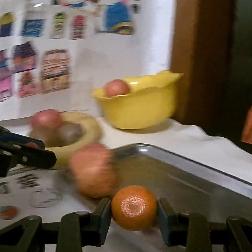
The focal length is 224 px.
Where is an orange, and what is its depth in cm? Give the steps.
Location: (134, 208)
Edge pixels: (134, 185), (134, 231)
Size in pixels = 231 − 185 = 46 px
Actual size ≈ 2.9 cm
Depth = focal length × actual size ÷ size in pixels = 224 × 2.9 ÷ 46 = 14.1 cm
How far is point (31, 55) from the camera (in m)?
0.41
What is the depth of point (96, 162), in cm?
25.6
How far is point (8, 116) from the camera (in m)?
0.43
